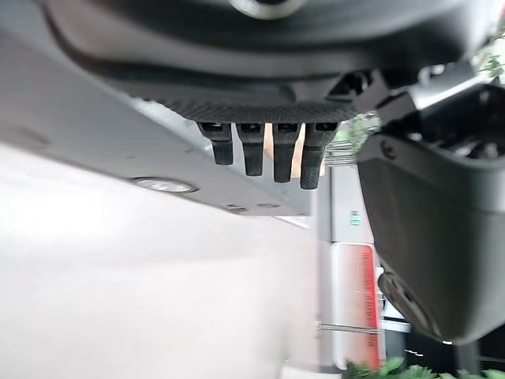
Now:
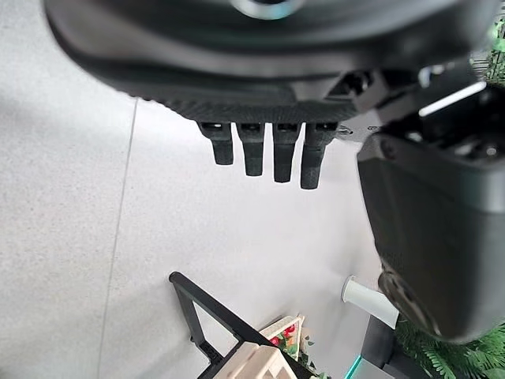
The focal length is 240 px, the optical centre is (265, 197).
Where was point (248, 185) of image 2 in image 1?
[133, 274]
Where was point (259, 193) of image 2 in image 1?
[151, 280]
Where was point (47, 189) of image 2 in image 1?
out of view
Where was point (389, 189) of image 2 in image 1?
on the gripper
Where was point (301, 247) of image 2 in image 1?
[218, 333]
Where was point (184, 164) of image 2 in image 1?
[24, 266]
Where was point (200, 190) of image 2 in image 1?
[53, 295]
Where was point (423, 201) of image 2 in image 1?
on the gripper
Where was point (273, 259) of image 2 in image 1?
[181, 359]
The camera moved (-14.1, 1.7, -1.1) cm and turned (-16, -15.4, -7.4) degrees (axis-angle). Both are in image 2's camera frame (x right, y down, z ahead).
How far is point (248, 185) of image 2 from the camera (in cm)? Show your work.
Match in image 1: (133, 274)
Lens distortion: small
Without the rotation = (133, 274) rotated by (16, 15.4, 7.4) degrees = (208, 189)
Shift in x = 208 - 248 = -40 px
Pixels from centre = 208 - 265 = -57 px
Depth = (focal length * move right - pixels from centre * move ahead) / shift = (240 * (-14.1) - (-57) * (-1.1)) / (-40) = (-3384 - 62.7) / (-40) = -3446.7 / (-40) = 86.2 cm
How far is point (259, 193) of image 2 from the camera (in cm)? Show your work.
Match in image 1: (151, 280)
Lens distortion: small
Without the rotation = (151, 280) rotated by (16, 15.4, 7.4) degrees = (222, 197)
Shift in x = 222 - 259 = -37 px
Pixels from centre = 222 - 265 = -43 px
Depth = (focal length * move right - pixels from centre * move ahead) / shift = (240 * (-14.1) - (-43) * (-1.1)) / (-37) = (-3384 - 47.3) / (-37) = -3431.3 / (-37) = 92.7 cm
